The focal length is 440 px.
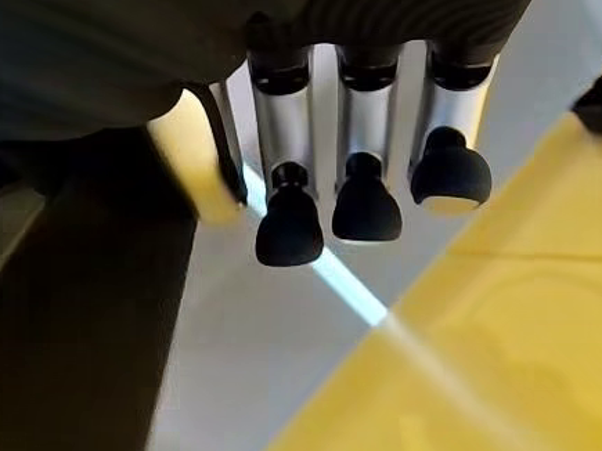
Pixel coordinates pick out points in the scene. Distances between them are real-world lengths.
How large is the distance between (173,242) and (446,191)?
76 mm

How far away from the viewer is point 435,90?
0.399ft

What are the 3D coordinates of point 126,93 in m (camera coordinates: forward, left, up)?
(0.068, 0.025, 0.019)

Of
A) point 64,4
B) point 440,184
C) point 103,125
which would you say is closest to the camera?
point 64,4

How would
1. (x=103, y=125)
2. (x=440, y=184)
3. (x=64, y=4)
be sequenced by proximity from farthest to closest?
(x=440, y=184) → (x=103, y=125) → (x=64, y=4)

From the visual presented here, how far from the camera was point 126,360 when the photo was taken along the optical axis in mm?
91

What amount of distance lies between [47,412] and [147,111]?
2.10 inches

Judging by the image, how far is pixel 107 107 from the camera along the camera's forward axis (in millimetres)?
69

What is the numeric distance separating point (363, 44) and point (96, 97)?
5.0 cm

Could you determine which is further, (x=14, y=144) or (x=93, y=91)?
(x=14, y=144)

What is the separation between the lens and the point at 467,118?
12.7cm

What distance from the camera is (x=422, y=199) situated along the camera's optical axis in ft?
0.421

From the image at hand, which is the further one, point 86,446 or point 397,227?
point 397,227

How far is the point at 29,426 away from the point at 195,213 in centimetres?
6.3

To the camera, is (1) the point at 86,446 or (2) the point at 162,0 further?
(1) the point at 86,446

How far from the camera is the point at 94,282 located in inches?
3.62

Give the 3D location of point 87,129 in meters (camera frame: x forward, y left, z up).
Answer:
(0.073, 0.033, 0.015)

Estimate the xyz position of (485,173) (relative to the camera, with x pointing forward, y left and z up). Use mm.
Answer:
(127, -55, 15)

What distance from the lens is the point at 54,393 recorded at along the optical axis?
0.078 metres

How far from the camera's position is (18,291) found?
81mm

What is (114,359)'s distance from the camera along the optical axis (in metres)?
0.089
